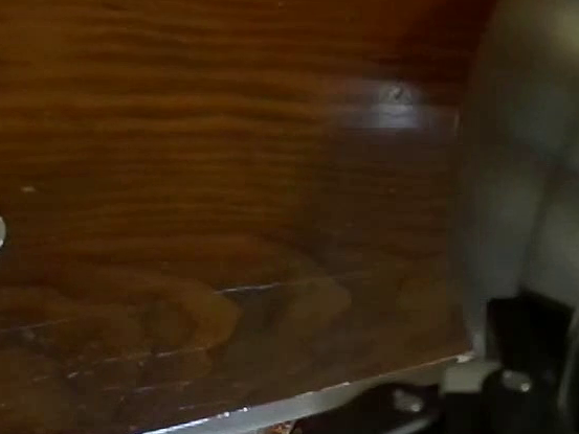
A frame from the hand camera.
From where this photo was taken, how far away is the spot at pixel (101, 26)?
26.5 centimeters
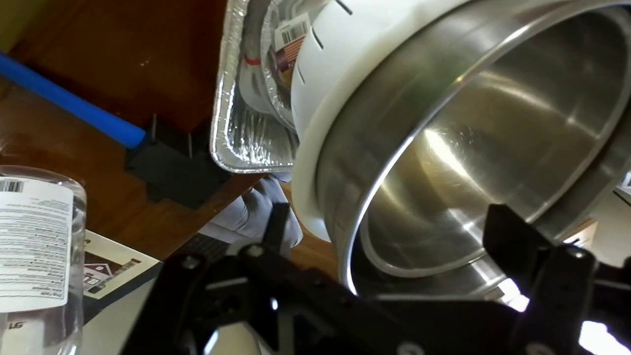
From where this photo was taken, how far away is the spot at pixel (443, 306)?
9.4 centimeters
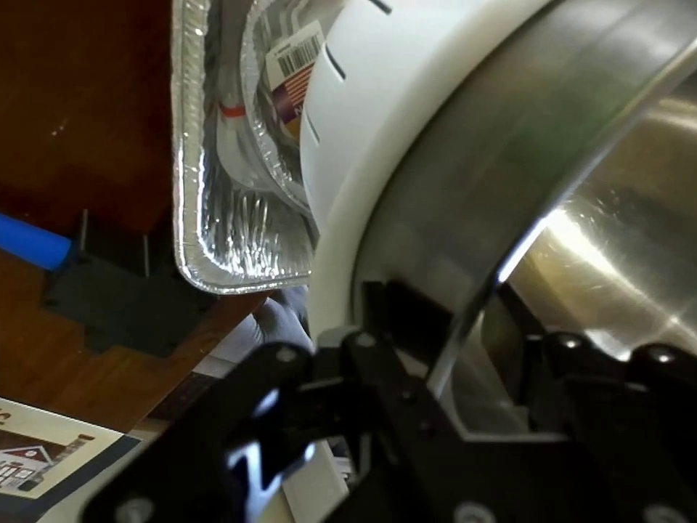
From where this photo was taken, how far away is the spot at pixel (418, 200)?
14.9 centimeters
